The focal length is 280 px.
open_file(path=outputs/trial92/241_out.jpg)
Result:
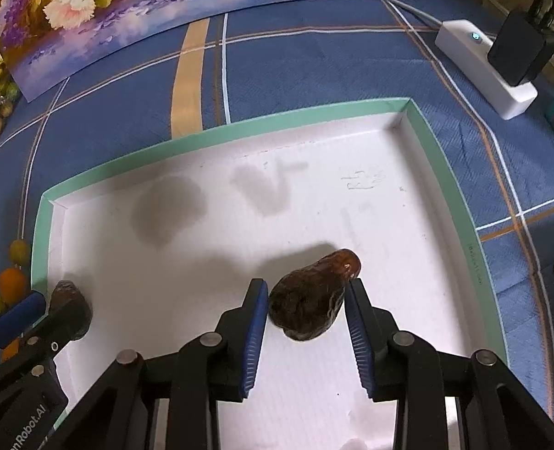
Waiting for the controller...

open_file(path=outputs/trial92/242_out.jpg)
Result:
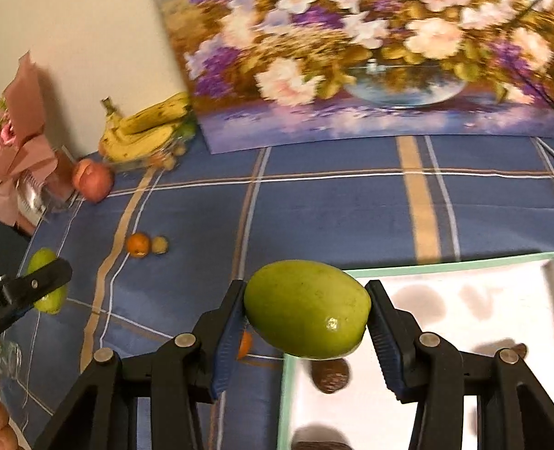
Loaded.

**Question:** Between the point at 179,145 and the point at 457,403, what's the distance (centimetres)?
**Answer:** 49.2 cm

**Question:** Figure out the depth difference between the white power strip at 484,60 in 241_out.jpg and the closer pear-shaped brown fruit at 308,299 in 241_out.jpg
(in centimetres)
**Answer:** 4.5 cm

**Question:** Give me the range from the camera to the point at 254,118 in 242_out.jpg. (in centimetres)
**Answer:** 38.8 cm

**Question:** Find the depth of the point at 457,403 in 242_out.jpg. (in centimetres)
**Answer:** 4.6 cm

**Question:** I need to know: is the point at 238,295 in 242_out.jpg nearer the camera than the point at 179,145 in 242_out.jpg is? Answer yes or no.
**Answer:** yes

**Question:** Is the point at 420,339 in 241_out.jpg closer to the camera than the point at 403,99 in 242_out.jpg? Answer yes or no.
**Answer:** yes

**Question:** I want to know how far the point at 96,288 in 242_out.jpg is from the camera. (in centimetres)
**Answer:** 36.7 cm

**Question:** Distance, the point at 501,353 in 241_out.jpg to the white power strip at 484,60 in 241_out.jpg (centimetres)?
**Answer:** 23.9 cm

